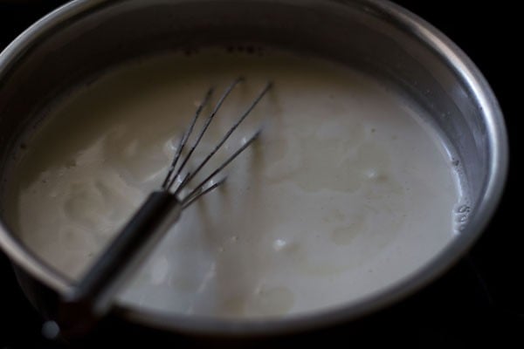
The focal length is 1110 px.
camera-to-whisk head distance (centimeters)	58
true distance point (373,278) to the milk @ (273,199) (centimeters)	7
the milk observed depth (centimeters)	57
depth to point (306,207) (centimeters)	56
lens-to-point (272,148) distance (centimeters)	60
camera range to point (373,278) (centimeters)	54
point (138,128) z distance from camera (centimeters)	61
